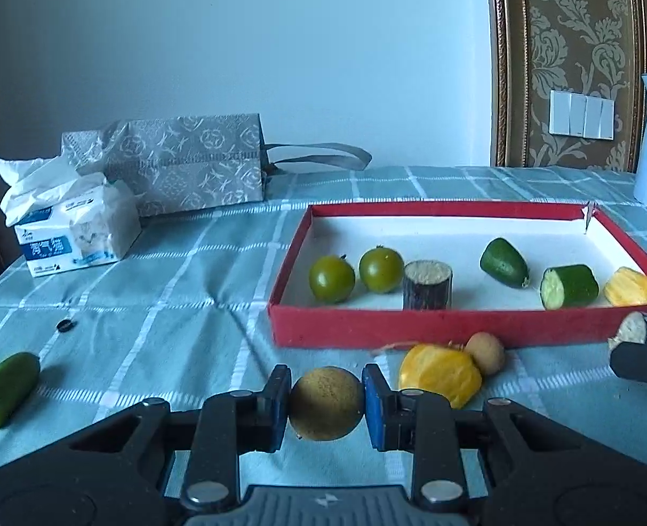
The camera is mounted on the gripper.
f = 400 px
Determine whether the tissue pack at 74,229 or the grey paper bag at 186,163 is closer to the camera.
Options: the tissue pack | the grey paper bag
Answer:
the tissue pack
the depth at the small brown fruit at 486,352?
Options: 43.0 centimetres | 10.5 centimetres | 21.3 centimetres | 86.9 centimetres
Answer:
21.3 centimetres
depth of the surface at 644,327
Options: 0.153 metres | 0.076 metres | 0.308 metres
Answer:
0.153 metres
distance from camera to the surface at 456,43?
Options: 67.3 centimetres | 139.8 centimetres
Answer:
67.3 centimetres
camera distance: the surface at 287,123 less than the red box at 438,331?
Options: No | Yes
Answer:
No
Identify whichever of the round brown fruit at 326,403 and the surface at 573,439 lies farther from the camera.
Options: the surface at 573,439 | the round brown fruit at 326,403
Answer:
the round brown fruit at 326,403
